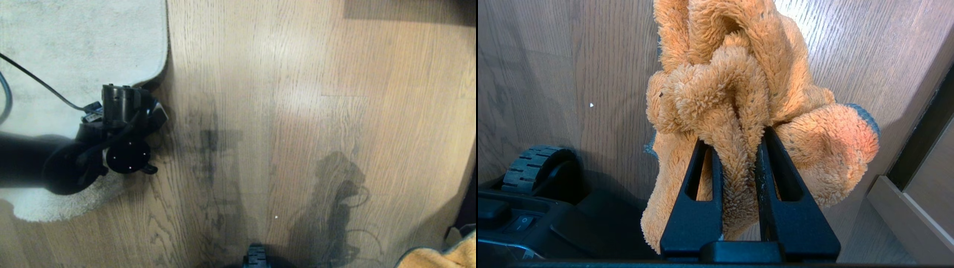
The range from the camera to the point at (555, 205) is 32.5 cm.
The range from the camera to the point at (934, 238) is 30.8 cm.
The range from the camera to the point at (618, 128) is 42.1 cm.
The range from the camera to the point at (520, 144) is 45.9 cm.
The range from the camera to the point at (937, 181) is 32.4 cm.
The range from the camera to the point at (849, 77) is 35.3 cm.
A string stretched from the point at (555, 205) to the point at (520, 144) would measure 22.3 cm.
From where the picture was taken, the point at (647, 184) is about 46.4 cm away.
